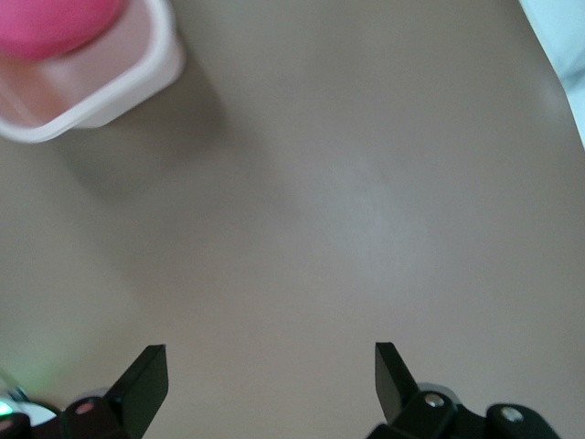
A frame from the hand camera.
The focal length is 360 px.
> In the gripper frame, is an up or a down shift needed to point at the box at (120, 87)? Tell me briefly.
Go up.
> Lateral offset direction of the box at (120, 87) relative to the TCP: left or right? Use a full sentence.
In this image, the box at (120, 87) sits on the gripper's left.
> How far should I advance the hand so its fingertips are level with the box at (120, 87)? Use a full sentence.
Counting only the direction the gripper points, the box at (120, 87) is ahead of the jaw tips by 229 millimetres.
